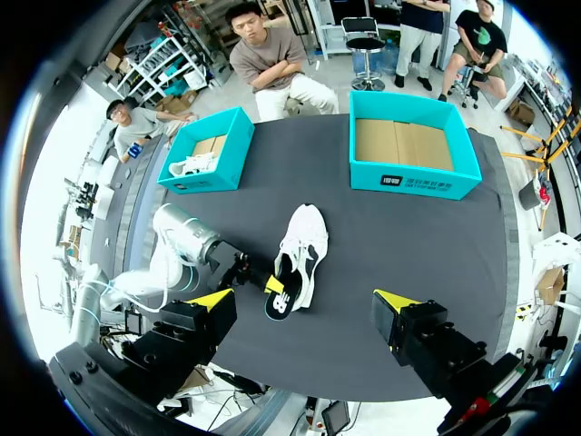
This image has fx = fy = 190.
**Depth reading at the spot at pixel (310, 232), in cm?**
48.8 centimetres

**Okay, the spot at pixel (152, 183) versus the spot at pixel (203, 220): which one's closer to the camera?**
The spot at pixel (203, 220)

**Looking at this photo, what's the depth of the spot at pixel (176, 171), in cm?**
65.3 centimetres

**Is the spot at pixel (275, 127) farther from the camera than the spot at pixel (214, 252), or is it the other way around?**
The spot at pixel (275, 127)

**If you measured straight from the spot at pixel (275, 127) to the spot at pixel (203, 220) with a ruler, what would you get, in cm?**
46.3 centimetres

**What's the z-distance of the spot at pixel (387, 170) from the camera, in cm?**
41.7 centimetres

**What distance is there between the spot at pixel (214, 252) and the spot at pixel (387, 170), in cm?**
44.6 centimetres

